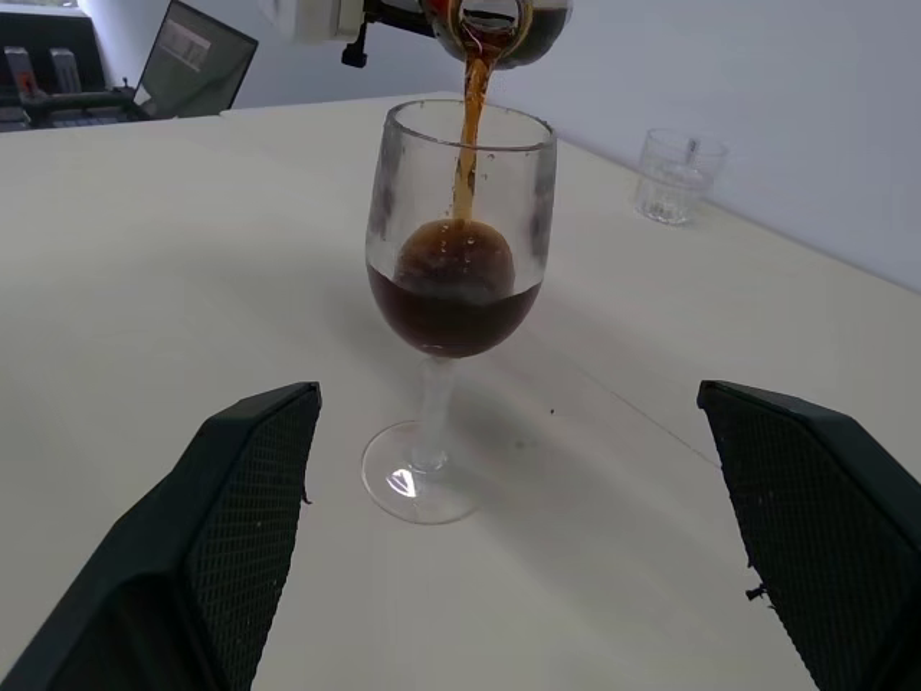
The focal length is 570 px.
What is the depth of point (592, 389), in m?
0.362
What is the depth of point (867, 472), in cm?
6.6
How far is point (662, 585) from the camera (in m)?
0.256
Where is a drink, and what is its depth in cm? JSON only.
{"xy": [449, 301], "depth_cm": 19.8}
